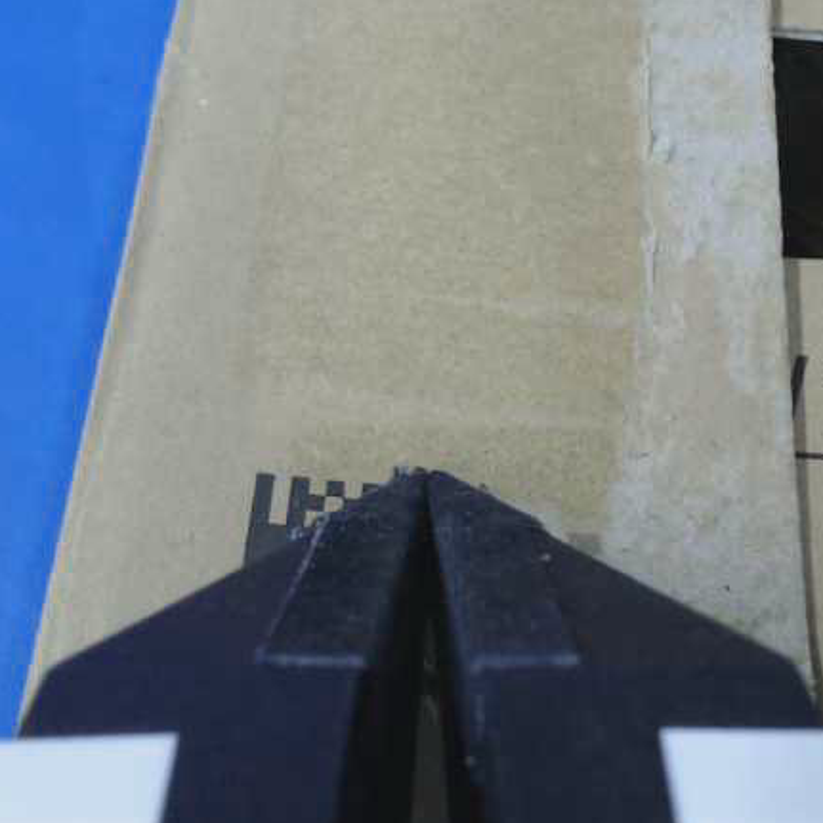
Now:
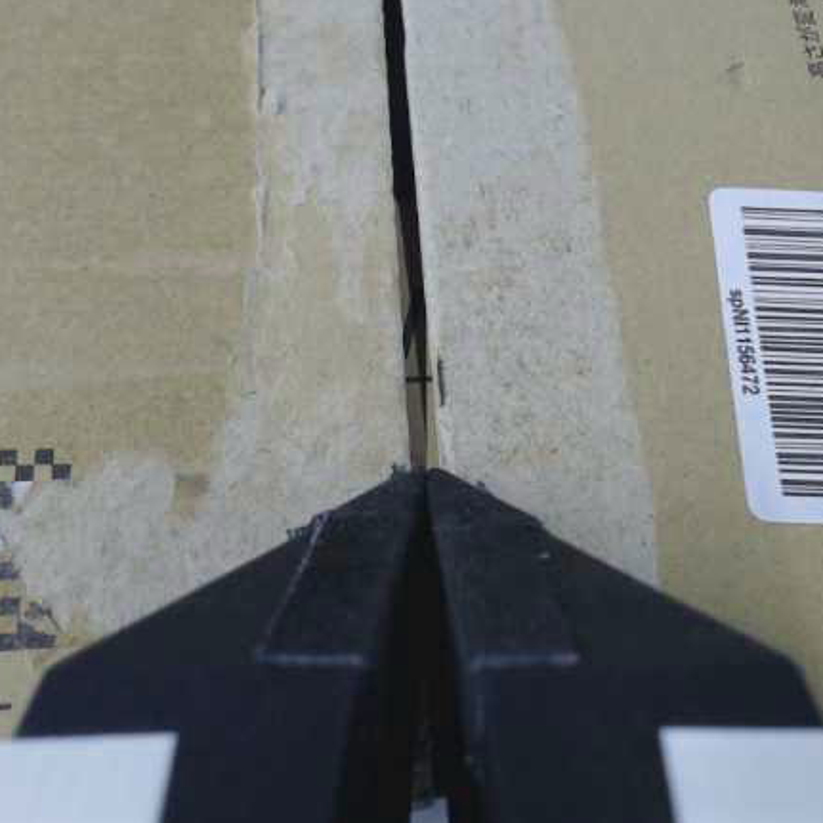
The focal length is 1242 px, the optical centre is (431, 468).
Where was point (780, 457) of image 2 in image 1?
out of view
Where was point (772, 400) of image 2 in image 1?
out of view
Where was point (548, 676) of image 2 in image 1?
on the gripper
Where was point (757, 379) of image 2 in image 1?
out of view
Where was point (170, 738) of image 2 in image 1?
on the gripper
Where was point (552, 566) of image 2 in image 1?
on the gripper
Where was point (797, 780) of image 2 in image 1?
on the gripper
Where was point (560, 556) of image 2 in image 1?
on the gripper
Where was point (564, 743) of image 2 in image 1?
on the gripper
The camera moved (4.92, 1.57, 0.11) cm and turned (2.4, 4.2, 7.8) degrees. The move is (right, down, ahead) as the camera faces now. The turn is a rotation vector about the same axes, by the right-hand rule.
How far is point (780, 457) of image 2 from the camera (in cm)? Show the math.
Match in image 1: out of view, so can't triangulate
Estimated depth ≈ 18.1 cm
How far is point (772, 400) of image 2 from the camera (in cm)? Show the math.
Match in image 1: out of view, so can't triangulate
Estimated depth ≈ 18.6 cm
